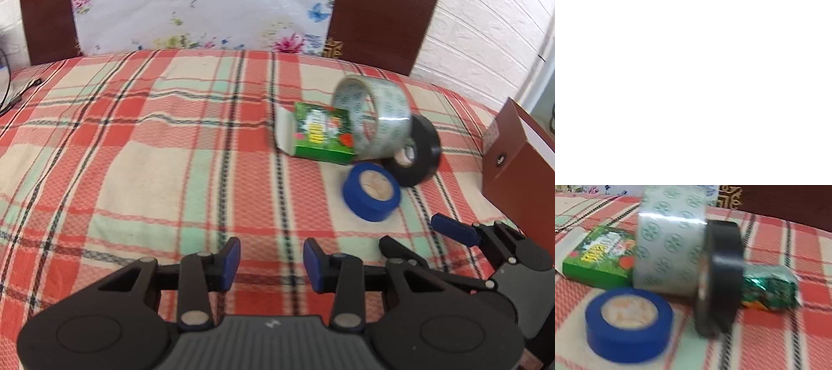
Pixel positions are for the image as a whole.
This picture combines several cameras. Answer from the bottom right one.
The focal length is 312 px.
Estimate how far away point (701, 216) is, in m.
0.19
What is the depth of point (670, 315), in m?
0.19
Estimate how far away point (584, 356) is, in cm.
18.0
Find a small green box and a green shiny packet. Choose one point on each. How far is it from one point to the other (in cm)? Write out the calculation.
Small green box: at (597, 258), depth ≈ 23.4 cm
Green shiny packet: at (770, 290), depth ≈ 22.0 cm
Gap across the image ≈ 13.3 cm
Depth gap = 23.4 − 22.0 = 1.4 cm
Total distance = √(gap across the image² + depth gap²) = √(13.3² + 1.4²) = 13.4 cm
